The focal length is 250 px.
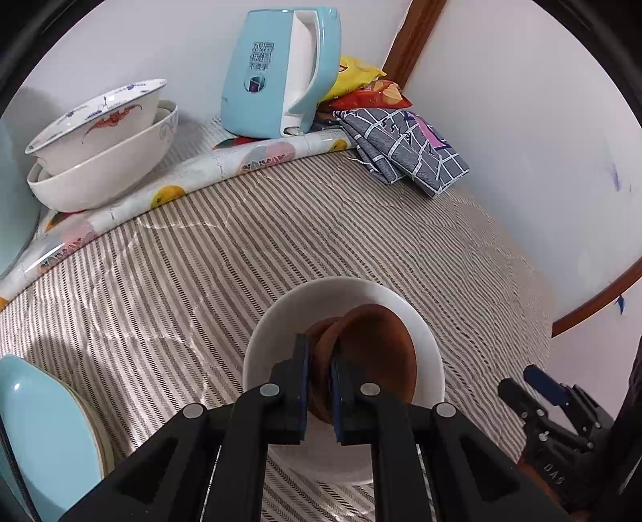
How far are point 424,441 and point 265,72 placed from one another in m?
0.357

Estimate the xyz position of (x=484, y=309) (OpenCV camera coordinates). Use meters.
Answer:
(0.216, 0.040, 0.264)

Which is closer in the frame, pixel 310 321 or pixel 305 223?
pixel 310 321

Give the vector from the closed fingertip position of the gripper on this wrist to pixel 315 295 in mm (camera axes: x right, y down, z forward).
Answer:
(0, -25, 17)

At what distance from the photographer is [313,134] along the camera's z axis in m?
0.299

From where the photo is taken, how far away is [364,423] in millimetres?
66

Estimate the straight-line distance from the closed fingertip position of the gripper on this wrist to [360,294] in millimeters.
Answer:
47

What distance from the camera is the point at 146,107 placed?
0.473ft

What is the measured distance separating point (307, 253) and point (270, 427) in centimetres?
18.0

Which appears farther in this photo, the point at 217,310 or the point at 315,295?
the point at 217,310

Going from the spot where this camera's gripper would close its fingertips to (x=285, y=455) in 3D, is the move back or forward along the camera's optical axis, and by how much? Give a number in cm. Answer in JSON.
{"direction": "back", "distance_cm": 3.7}

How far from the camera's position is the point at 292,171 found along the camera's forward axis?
0.289m

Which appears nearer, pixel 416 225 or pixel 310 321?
pixel 310 321

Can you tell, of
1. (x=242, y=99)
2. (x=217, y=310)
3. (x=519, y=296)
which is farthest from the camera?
(x=519, y=296)

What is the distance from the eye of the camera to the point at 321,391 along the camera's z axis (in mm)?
97

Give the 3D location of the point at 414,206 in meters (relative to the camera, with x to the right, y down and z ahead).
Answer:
(0.141, -0.105, 0.327)

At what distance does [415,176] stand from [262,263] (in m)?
0.246

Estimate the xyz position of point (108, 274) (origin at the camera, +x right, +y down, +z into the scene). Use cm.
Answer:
(-18.3, -0.4, 16.0)

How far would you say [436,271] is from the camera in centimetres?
27.1

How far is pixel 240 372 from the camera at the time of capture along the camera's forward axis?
16.1cm

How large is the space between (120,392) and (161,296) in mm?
85

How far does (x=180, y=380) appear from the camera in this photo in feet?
0.472

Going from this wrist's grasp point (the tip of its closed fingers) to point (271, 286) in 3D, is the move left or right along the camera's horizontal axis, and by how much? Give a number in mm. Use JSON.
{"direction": "left", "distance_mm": 37}

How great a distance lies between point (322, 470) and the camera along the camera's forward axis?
96 millimetres

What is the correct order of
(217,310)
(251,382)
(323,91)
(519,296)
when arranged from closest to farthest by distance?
(251,382), (217,310), (323,91), (519,296)

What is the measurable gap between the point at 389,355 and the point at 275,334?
6.4 centimetres

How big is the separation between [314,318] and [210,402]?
9.4 cm
